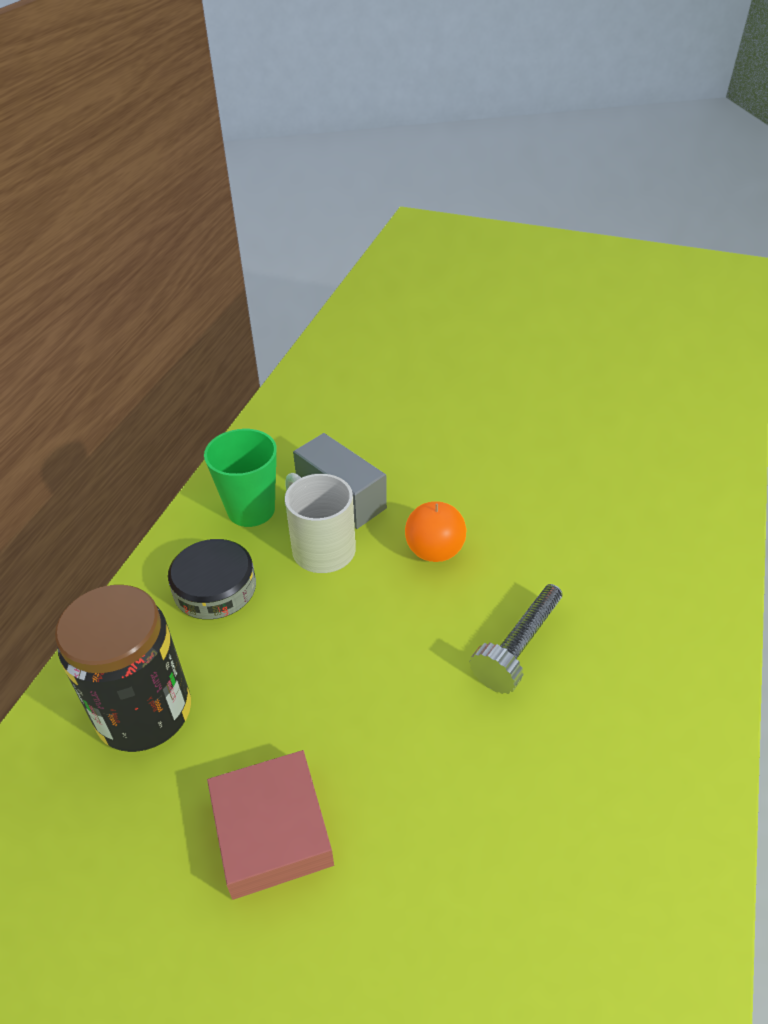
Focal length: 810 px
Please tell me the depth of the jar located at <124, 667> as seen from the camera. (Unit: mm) 624
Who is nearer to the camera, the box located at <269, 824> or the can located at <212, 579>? box
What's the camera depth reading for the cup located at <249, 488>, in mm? 846
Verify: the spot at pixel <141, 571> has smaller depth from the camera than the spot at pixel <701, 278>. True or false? true
